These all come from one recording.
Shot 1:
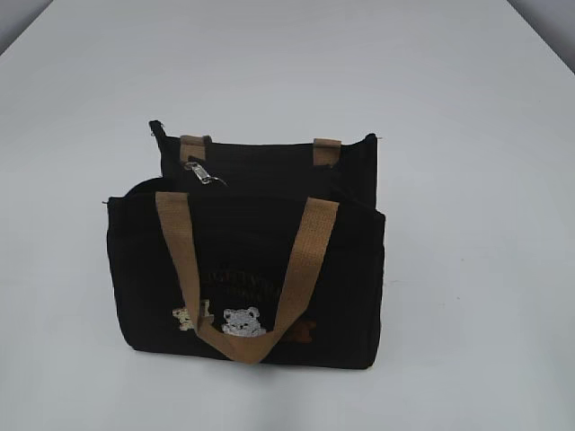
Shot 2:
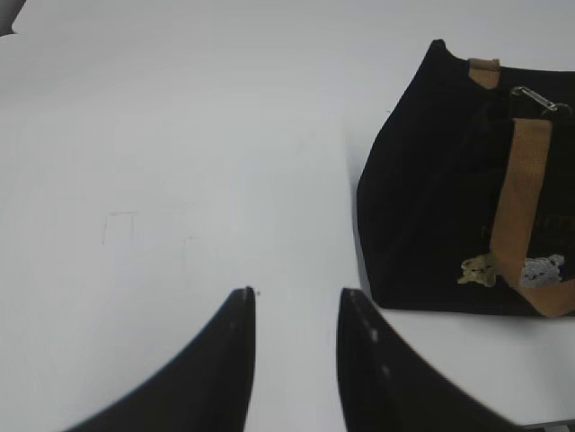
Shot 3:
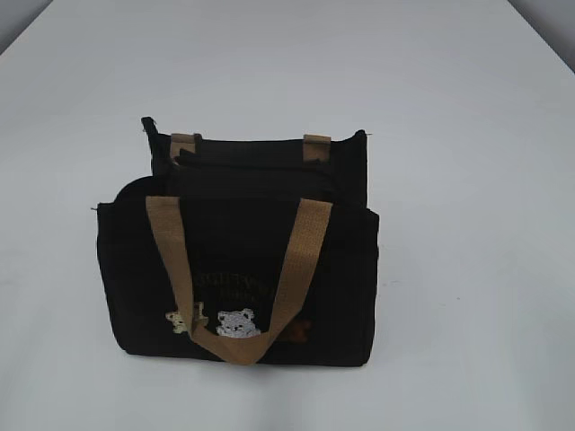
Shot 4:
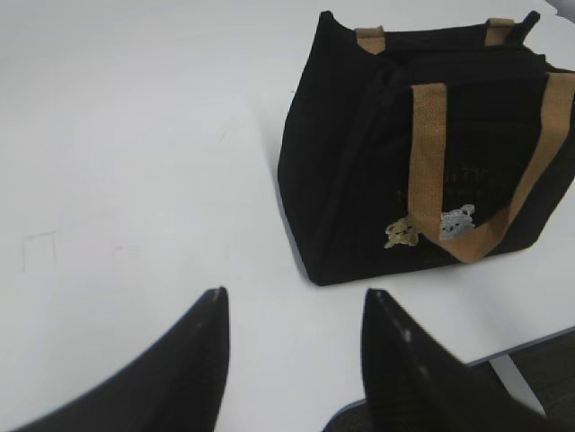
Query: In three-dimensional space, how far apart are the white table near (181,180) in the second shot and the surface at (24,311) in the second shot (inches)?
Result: 8.5 inches
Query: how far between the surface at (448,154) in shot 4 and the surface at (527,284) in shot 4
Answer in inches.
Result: 7.8 inches
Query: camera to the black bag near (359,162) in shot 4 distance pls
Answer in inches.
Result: 13.9 inches
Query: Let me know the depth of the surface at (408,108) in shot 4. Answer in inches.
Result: 13.1 inches
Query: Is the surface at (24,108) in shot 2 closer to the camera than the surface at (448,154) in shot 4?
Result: no
